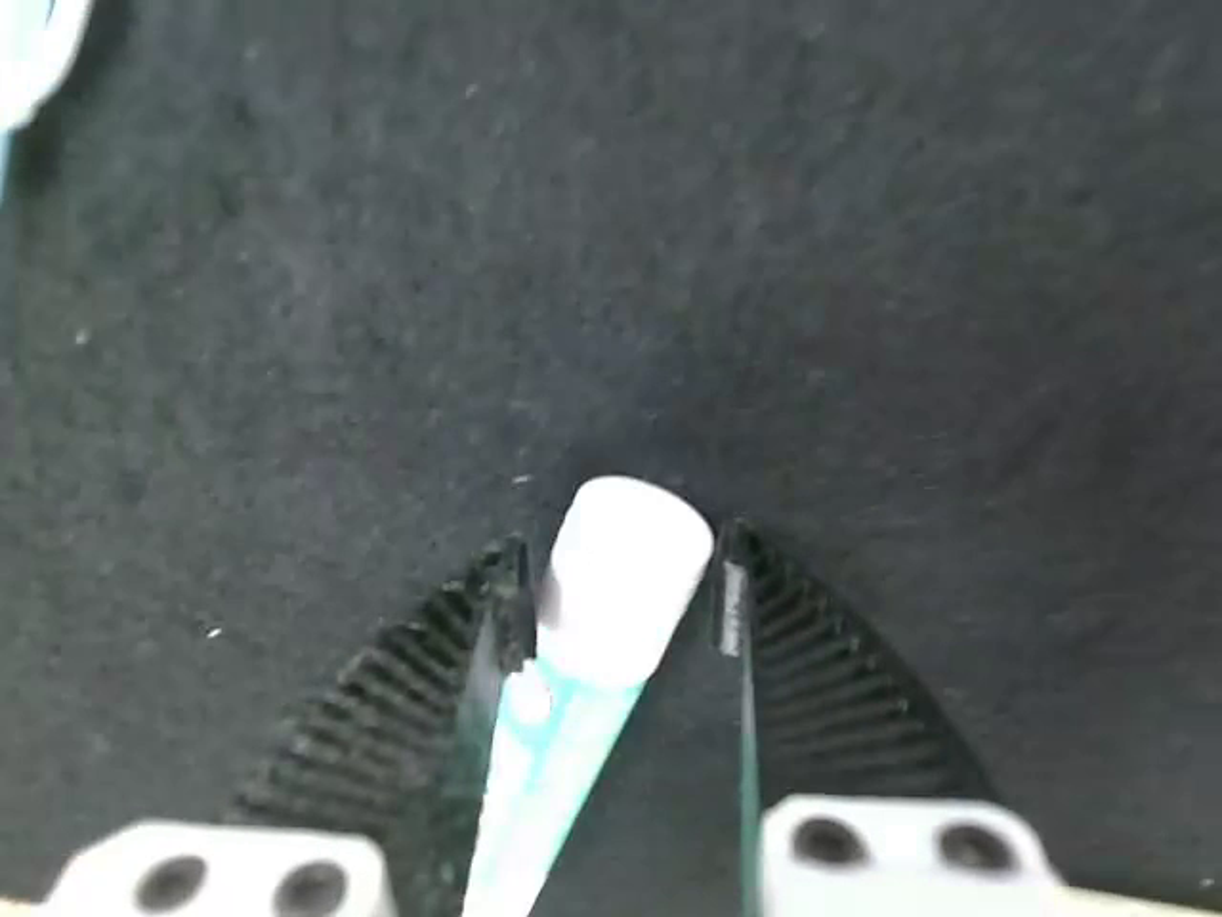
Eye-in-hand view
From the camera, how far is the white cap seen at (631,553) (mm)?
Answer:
approx. 119 mm
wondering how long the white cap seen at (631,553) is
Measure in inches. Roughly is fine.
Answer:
approx. 1 in
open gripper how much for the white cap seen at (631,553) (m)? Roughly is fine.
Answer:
approx. 0.02 m
